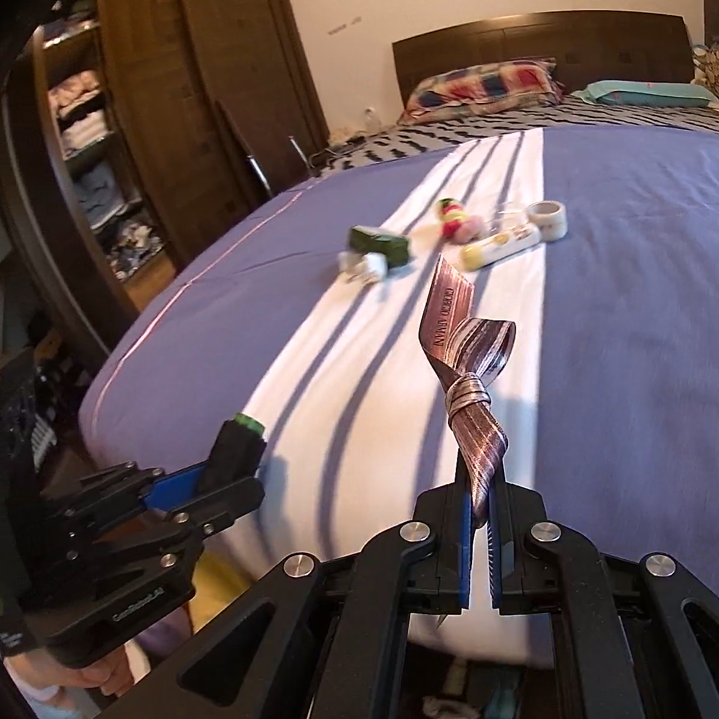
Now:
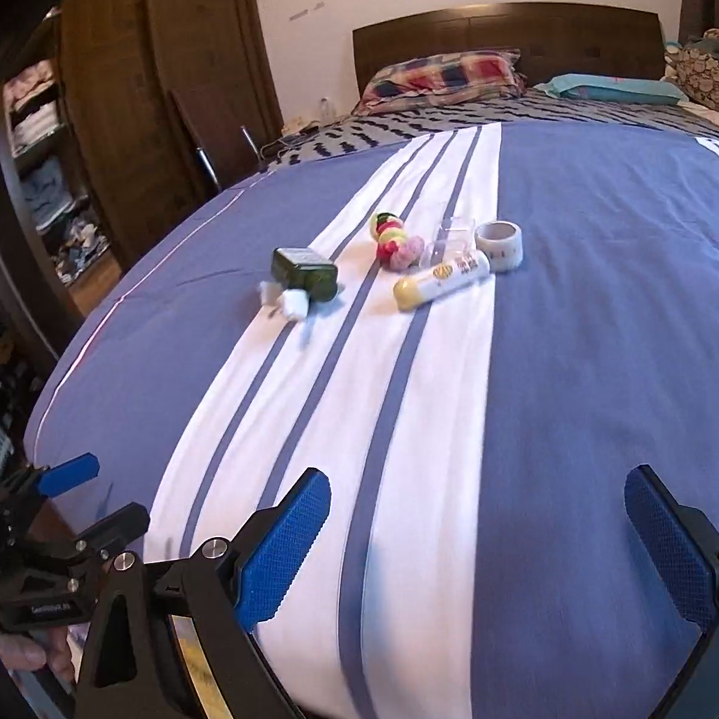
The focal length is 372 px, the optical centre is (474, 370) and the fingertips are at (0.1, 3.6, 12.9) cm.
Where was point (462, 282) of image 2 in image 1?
[517, 248]
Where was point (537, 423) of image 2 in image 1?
[582, 340]
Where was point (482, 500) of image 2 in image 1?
[540, 390]
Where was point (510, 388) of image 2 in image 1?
[560, 317]
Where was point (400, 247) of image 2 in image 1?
[463, 223]
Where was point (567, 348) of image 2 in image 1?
[605, 291]
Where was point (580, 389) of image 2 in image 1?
[616, 318]
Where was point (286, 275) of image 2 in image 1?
[364, 246]
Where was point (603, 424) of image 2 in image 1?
[635, 341]
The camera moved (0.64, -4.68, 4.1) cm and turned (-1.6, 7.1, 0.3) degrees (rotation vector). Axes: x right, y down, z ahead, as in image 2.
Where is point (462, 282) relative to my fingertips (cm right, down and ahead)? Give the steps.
Match in image 1: (517, 248)
Lens distortion: too large to triangulate
Depth by eye: about 24.8 cm
Right of the camera = (x - centre x) * depth / focal length = (462 - 474) * 24.8 / 372 = -0.8 cm
Down from the camera = (y - centre y) * depth / focal length = (282 - 370) * 24.8 / 372 = -5.9 cm
Offset = (right, down, depth) - fingertips = (-0.8, -5.9, 24.8) - (0.1, 3.6, 12.9) = (-0.9, -9.5, 11.9) cm
Between the fingers? no
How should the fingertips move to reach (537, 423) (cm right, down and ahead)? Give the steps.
Match in image 1: (582, 340)
Lens distortion: small
Corrected for the turn = (582, 340) rotated by (1.6, -7.1, -0.3) degrees = (534, 330)
Shift in y = 330 - 423 = -93 px
Pixels from centre = 330 - 370 = -40 px
Depth = (focal length * move down - pixels from centre * move ahead) / shift = (372 * (-4.68) - (-40) * 4.1) / (-93) = (-1740.96 - (-164)) / (-93) = -1576.96 / (-93) = 17.0 cm
Right of the camera = (x - centre x) * depth / focal length = (537 - 474) * 17.0 / 372 = 2.9 cm
Down from the camera = (y - centre y) * depth / focal length = (423 - 370) * 17.0 / 372 = 2.4 cm
Offset = (right, down, depth) - fingertips = (2.9, 2.4, 17.0) - (0.1, 3.6, 12.9) = (2.8, -1.2, 4.1) cm
Between the fingers? no
